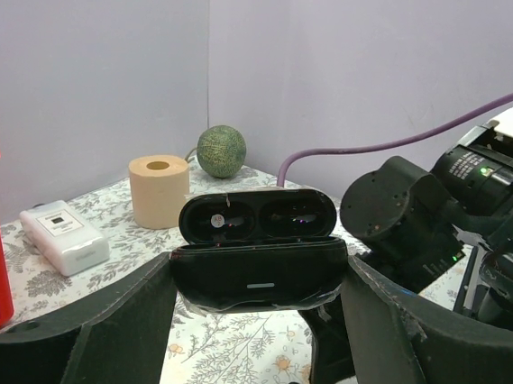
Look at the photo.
Tell me the width of the black charging case located at (262, 252) in the real world. A rough figure will do.
Answer: It measures about 6 centimetres.
Which one is farther, camera-wise: the lid located at (282, 214) or the black charging case located at (262, 252)?
Answer: The lid is further.
How far is it from the black charging case located at (262, 252) over to the lid located at (282, 214)? A rough figure will do.
Answer: 3 centimetres or so.
